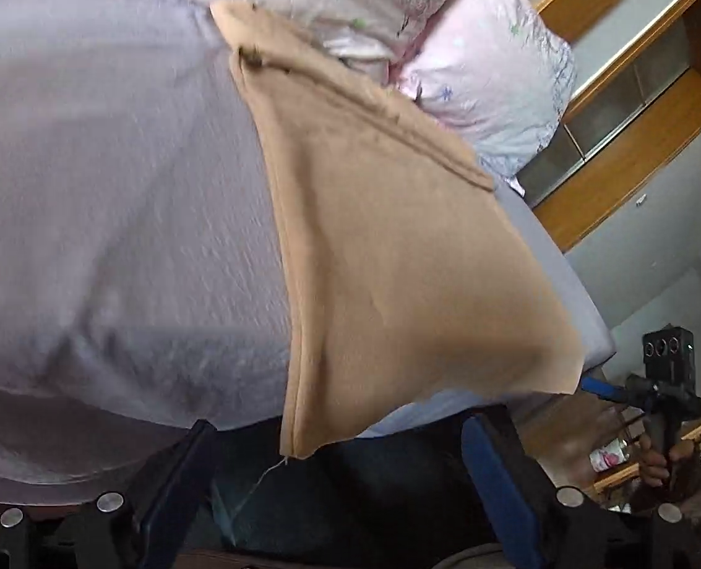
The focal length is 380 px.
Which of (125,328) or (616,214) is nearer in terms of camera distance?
(125,328)

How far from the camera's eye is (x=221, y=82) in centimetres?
24.8

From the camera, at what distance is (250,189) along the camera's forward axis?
0.180m

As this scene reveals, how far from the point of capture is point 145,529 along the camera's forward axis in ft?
0.190

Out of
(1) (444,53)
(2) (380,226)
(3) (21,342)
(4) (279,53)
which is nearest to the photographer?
(3) (21,342)

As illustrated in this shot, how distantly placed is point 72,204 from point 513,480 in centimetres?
16.0

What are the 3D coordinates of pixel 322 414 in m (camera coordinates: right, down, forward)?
(-0.011, 0.050, 0.141)

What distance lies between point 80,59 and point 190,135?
102 mm

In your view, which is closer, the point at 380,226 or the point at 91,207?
the point at 91,207

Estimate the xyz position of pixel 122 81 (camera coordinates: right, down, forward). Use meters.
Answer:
(-0.128, -0.121, 0.168)

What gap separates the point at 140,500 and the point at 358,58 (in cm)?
58.5

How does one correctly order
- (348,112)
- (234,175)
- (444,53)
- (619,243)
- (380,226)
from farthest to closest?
(619,243)
(444,53)
(348,112)
(380,226)
(234,175)

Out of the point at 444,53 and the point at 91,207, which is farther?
the point at 444,53

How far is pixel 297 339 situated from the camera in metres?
0.139

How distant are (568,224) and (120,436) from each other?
2.104 m

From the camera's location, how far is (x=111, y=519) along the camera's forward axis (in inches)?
2.22

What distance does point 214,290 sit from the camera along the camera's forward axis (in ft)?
0.417

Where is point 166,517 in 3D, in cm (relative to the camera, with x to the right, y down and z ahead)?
(-4.1, 5.0, 6.5)

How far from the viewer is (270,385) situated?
0.462 ft

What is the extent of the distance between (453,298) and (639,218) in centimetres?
224.0

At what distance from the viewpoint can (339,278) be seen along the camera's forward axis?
17.1 centimetres

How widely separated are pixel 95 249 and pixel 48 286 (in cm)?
2.1

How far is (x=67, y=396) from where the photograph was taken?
0.096m
